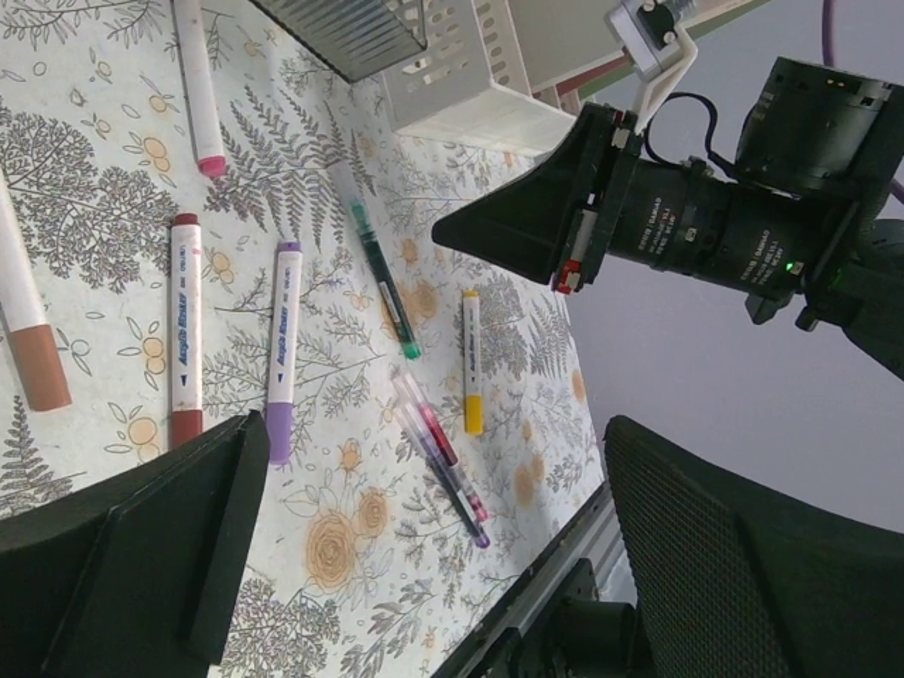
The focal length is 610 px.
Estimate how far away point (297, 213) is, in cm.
36.1
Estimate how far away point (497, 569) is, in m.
0.486
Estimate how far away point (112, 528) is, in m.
0.080
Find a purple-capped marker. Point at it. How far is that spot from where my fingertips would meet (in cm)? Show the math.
Where the fingertips would meet: pixel (431, 422), depth: about 14.9 cm
Purple-capped marker: pixel (290, 260), depth: about 33.6 cm
Ahead = object depth - fingertip depth = 33.6 - 14.9 = 18.7 cm
Right of the fingertips: about -8.1 cm
Down from the fingertips: about -6.6 cm
Total distance = sqrt(ahead^2 + right^2 + down^2) = sqrt(18.7^2 + (-8.1)^2 + (-6.6)^2) = 21.4 cm
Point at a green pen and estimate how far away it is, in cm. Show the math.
Location: (343, 180)
Opposite edges: (336, 164), (415, 357)
Span in the image = sqrt((415 - 336)^2 + (357 - 164)^2) = 209 px
True span: about 14.2 cm
Distance from the camera = focal length * true span / span in the image = 610 * 14.2 / 209 = 41.4 cm
